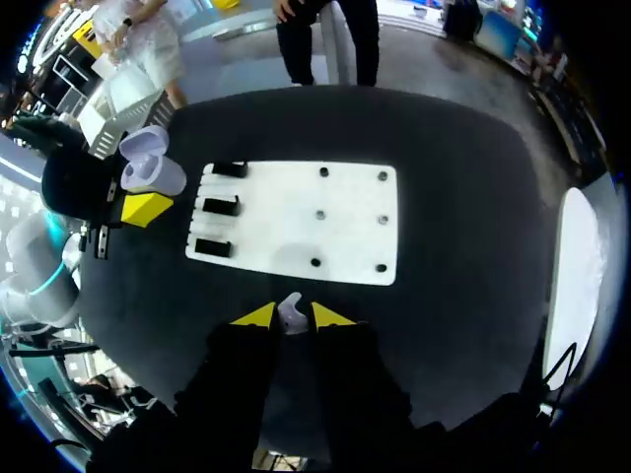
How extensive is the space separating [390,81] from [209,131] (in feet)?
4.645

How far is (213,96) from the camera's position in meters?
1.324

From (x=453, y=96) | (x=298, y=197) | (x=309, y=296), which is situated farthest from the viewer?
(x=453, y=96)

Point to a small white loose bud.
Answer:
(291,313)

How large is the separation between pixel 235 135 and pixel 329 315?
33.6 cm

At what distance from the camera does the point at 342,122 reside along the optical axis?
296 mm

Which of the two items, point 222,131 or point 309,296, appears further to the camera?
point 222,131

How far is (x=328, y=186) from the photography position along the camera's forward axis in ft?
0.892

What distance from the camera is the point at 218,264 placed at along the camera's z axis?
10.99 inches

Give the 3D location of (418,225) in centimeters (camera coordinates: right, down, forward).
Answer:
(15.2, -0.7, 24.6)

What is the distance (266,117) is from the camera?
12.67 inches

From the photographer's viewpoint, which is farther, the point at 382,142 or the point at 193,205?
the point at 193,205

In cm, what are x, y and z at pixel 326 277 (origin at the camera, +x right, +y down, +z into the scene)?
(2.9, 5.7, 25.0)

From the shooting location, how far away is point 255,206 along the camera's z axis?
0.283 metres

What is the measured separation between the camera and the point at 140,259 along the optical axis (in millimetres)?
306

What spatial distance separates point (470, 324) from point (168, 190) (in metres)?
0.377

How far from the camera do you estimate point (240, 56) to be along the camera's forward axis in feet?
4.708

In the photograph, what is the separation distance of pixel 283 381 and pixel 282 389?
0.049 feet
